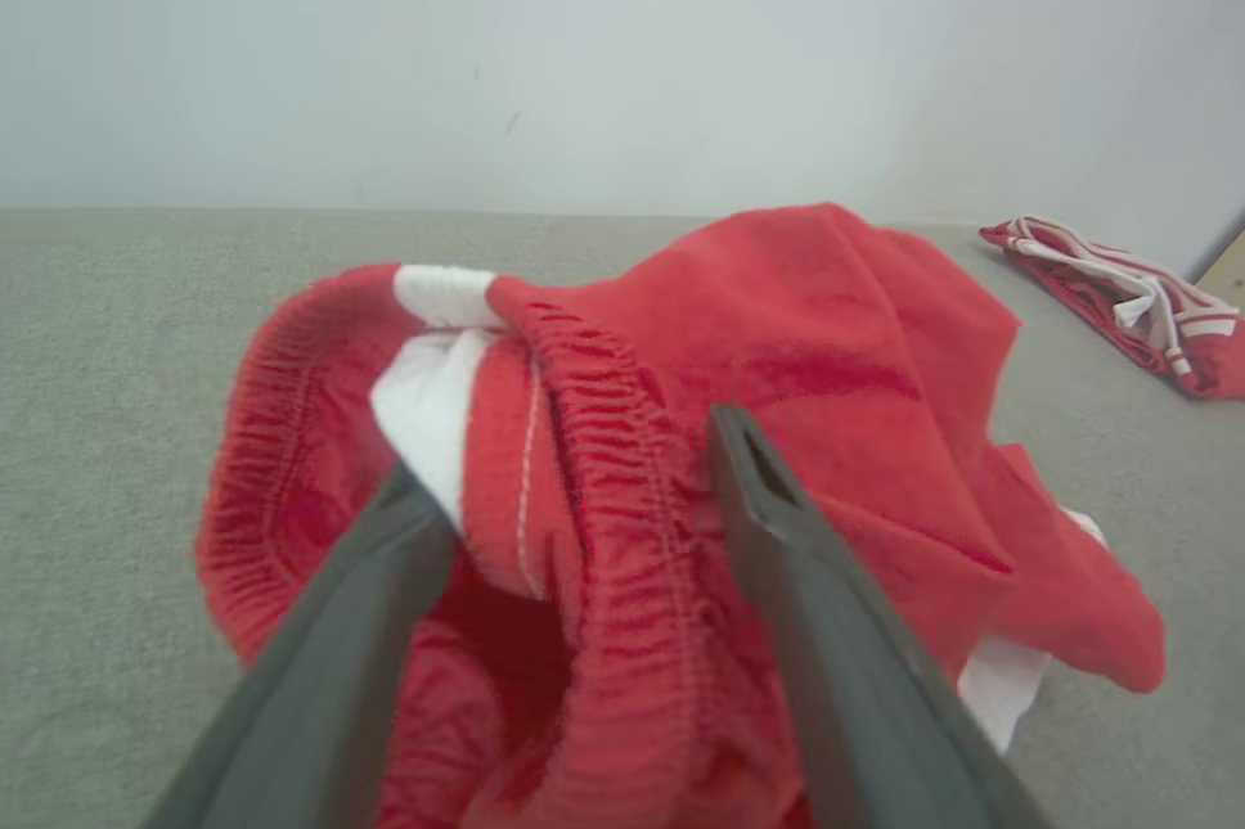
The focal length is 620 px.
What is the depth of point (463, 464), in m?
0.089
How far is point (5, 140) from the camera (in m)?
0.398
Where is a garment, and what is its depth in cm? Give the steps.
Pixel: (1180, 330)
Opposite edges: (1133, 360), (1179, 278)
Apparent size = sqrt((1179 - 1133)^2 + (360 - 278)^2) = 94 px
Real size: about 6.0 cm
Depth = focal length * real size / apparent size = 620 * 6.0 / 94 = 39.6 cm
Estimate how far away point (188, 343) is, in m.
0.222
